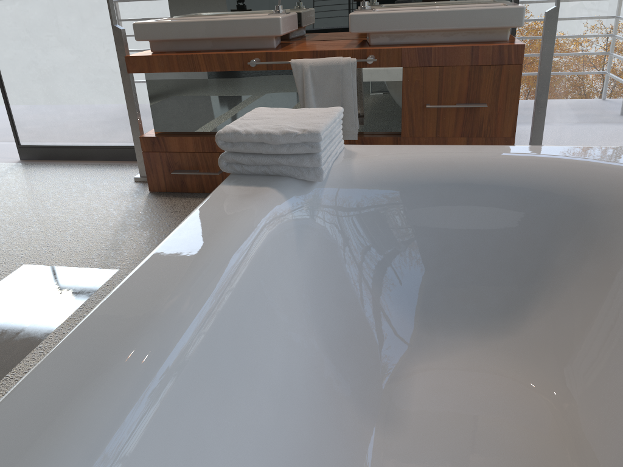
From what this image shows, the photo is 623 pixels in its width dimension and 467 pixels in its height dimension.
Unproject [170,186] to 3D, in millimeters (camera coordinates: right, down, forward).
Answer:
(-752, -220, 2881)

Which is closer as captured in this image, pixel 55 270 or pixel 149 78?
pixel 55 270

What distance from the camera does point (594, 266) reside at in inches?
54.6

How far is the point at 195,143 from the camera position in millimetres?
2748

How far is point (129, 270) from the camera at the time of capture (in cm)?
210

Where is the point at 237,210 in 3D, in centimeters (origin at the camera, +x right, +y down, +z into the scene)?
(-17, -4, 126)

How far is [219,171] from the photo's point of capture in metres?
2.77

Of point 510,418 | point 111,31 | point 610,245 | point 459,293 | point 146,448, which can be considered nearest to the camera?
point 146,448

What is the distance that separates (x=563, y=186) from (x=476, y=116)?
1056 millimetres

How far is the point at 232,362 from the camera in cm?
94

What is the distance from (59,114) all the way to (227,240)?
9058mm

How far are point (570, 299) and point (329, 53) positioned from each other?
1538 mm

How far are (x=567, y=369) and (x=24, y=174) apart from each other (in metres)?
3.21

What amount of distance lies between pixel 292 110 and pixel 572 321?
3.23 ft

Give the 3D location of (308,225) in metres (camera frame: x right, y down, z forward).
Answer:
(-0.01, -0.01, 1.41)

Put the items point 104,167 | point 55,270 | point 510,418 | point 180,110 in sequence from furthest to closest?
point 104,167
point 180,110
point 55,270
point 510,418

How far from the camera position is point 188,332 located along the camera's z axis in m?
0.86

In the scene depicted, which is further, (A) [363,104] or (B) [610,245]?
(A) [363,104]

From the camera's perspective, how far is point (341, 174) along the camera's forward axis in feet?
5.02

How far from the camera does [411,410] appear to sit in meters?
1.30

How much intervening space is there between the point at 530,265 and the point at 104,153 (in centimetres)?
285

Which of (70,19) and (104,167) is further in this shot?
(70,19)

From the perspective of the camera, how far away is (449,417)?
4.19ft
